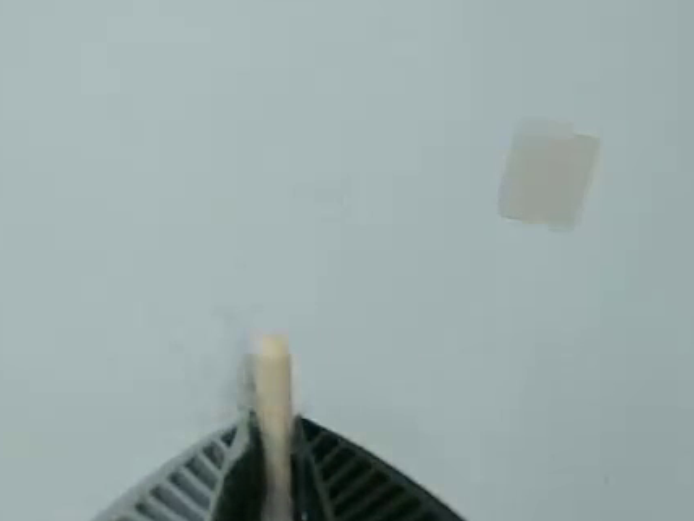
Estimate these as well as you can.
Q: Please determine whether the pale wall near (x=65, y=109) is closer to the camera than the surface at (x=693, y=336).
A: Yes
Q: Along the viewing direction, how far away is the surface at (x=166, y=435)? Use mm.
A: 480 mm
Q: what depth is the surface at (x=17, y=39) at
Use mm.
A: 395 mm
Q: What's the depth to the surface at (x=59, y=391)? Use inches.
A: 18.1 in
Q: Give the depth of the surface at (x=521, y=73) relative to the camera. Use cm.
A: 43.6 cm
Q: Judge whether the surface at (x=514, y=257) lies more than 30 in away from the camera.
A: No
